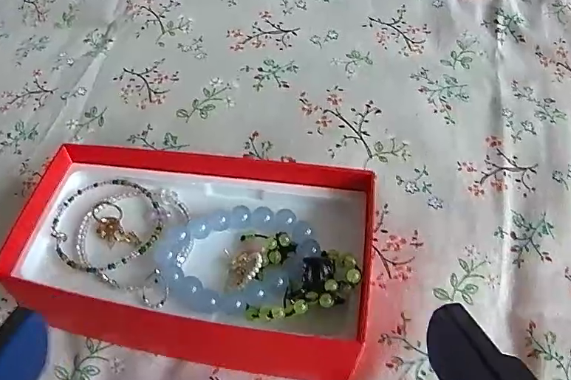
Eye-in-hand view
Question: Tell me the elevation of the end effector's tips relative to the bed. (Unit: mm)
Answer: The drop is 103 mm.

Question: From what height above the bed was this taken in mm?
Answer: The camera is at 228 mm.

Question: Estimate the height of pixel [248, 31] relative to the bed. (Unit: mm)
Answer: Its height is 0 mm.

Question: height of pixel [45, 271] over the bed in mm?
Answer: Its height is 34 mm.

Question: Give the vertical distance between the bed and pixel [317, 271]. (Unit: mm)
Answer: Its height is 48 mm.

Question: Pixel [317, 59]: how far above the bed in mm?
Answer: It's 0 mm up.

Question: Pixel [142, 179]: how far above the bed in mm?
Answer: It's 34 mm up.

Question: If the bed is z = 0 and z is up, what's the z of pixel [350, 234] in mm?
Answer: It's 33 mm up.

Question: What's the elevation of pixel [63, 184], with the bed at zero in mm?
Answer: Its height is 36 mm.

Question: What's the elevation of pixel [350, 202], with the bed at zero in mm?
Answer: Its height is 33 mm.

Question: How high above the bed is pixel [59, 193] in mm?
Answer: Its height is 36 mm.

